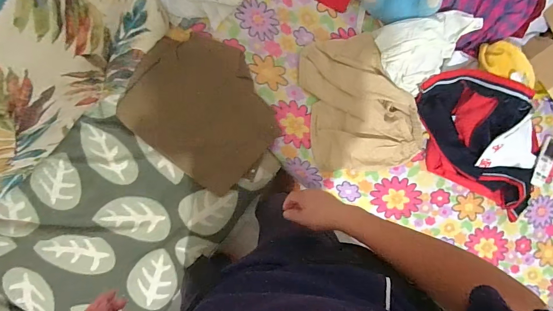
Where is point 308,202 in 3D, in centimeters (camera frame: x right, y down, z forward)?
(5.2, 7.5, 52.9)

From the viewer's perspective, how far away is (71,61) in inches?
26.94

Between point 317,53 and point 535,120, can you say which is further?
point 535,120

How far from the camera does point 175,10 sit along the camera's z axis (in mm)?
839

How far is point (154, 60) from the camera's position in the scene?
83.5 cm

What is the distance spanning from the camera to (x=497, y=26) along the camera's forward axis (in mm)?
838

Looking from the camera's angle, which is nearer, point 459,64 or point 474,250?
point 459,64

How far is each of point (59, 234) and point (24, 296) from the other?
18.1cm

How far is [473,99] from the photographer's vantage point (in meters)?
0.87

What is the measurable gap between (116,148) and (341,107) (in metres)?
0.62

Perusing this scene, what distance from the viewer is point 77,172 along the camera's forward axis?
0.85 m

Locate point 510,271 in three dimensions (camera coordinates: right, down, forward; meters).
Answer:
(0.748, 0.370, 1.050)

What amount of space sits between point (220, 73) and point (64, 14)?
0.36 m

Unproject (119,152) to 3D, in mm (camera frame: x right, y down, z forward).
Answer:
(-411, -8, 859)

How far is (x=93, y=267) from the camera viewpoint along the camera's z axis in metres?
0.87

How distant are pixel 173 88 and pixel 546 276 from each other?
1.28m

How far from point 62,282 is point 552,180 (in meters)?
1.46

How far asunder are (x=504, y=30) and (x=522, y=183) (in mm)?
442

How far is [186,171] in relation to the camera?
887mm

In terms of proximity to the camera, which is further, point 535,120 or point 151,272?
point 535,120

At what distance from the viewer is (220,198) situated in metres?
0.90
